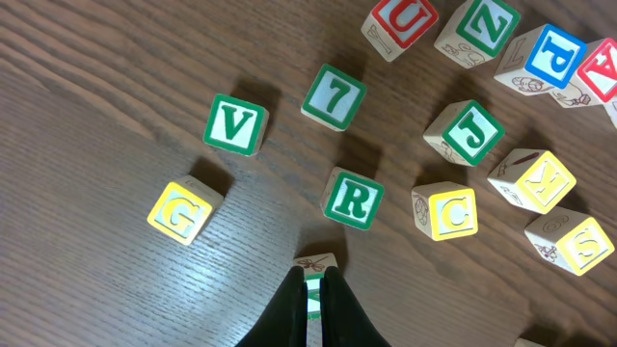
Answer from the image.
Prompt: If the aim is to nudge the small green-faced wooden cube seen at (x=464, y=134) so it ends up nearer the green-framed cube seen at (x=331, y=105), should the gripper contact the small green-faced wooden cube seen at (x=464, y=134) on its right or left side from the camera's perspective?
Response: right

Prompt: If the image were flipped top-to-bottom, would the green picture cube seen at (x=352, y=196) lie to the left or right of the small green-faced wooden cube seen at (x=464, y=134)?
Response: left

